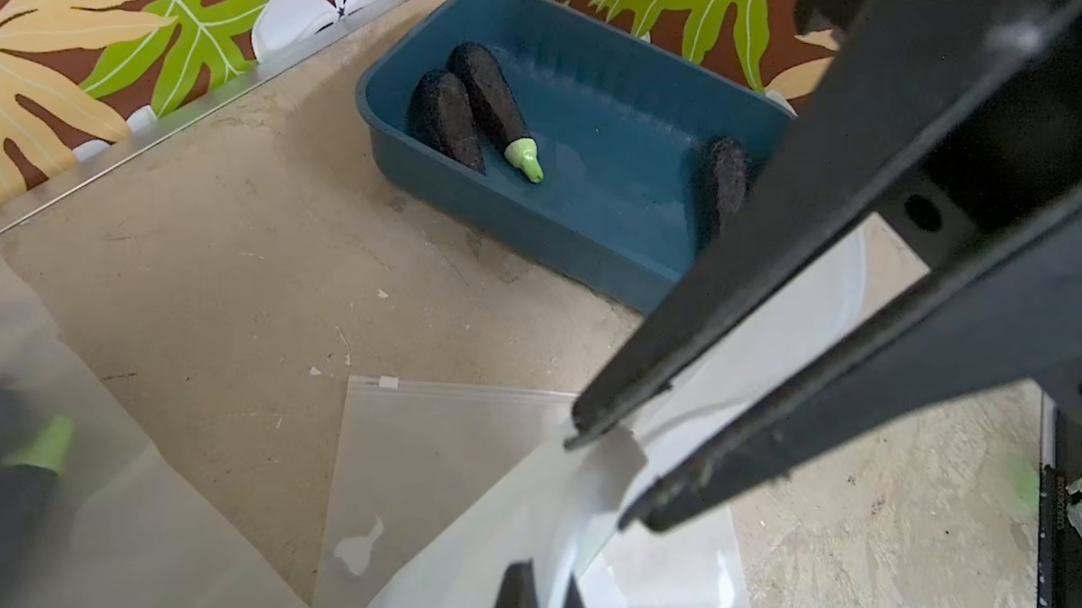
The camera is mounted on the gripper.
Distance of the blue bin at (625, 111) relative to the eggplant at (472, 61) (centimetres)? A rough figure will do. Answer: I get 16 cm.
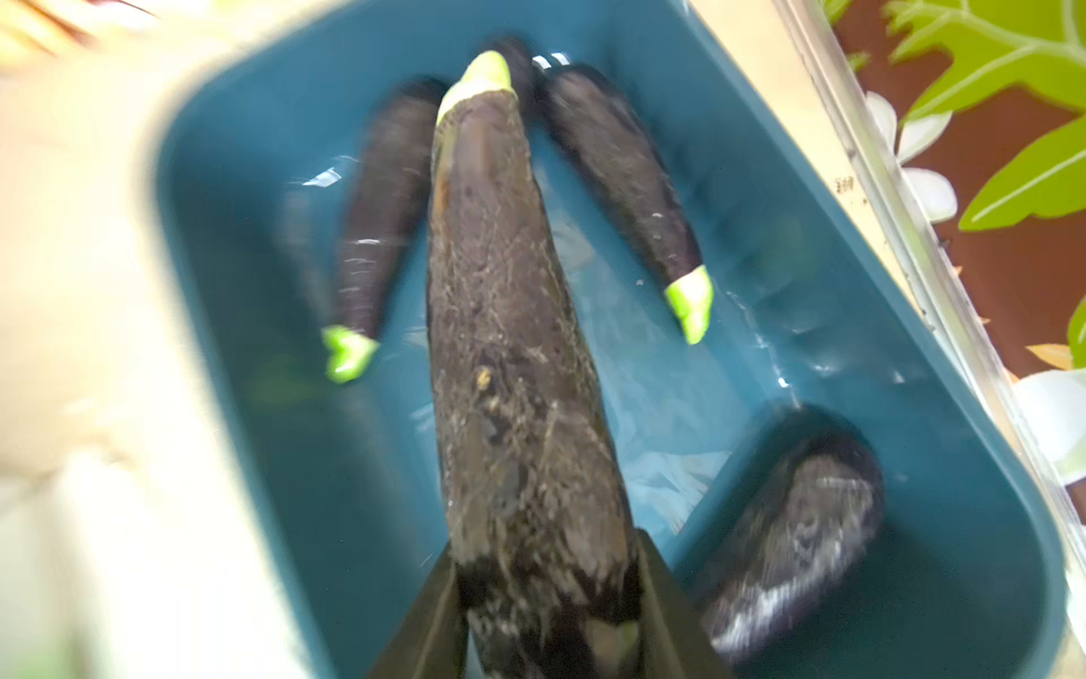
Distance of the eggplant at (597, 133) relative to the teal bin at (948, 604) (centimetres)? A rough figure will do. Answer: I get 24 cm.
